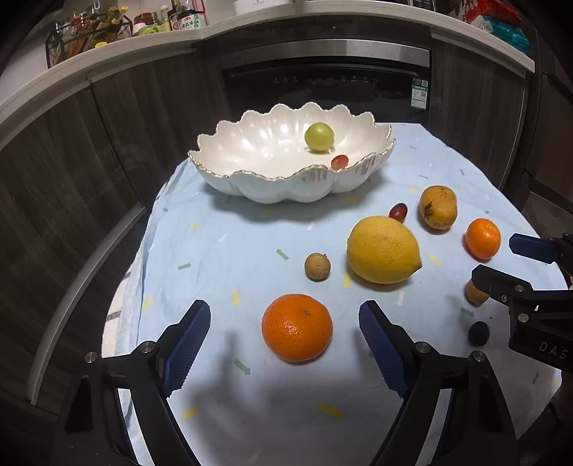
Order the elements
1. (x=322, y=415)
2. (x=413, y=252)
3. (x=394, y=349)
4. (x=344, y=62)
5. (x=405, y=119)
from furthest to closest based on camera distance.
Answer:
(x=405, y=119) > (x=344, y=62) > (x=413, y=252) > (x=322, y=415) > (x=394, y=349)

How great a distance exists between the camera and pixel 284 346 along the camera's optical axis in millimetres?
120

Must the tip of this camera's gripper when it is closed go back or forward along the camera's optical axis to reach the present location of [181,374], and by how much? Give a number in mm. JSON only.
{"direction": "back", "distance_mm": 60}

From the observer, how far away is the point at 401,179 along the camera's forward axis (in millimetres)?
272

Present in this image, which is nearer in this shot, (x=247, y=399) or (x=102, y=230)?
(x=247, y=399)

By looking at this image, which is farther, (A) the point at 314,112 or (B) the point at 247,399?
(A) the point at 314,112

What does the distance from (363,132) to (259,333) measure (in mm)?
324

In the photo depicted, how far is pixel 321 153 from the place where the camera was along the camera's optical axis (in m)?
0.334

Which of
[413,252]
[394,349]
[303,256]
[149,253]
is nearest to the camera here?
[394,349]

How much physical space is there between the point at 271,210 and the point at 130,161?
37.8 cm

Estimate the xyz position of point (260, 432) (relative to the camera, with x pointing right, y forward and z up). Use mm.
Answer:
(-15, 104, -123)

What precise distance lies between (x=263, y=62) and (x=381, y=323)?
0.659 m

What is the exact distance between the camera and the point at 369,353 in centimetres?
13.4

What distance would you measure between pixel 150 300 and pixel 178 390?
3.75 inches

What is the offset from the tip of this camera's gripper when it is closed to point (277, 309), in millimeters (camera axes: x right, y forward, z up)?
(-3, 2, -6)

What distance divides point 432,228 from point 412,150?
8.42 inches

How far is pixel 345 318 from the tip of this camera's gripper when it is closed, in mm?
58

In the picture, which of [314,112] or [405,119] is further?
[405,119]

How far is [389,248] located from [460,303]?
0.094m

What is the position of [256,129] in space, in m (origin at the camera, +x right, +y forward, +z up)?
(-0.050, 0.360, 0.207)

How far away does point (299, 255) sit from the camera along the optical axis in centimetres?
20.7

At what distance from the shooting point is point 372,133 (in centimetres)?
28.6

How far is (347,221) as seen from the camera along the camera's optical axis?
23.0cm

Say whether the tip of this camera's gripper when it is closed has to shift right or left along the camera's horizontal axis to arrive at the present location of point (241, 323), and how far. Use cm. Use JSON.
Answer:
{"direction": "left", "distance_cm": 3.3}

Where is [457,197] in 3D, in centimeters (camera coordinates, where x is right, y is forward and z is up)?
(24.1, 23.1, 6.4)

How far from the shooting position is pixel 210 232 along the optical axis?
0.242m

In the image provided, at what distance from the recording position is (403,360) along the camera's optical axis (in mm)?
63
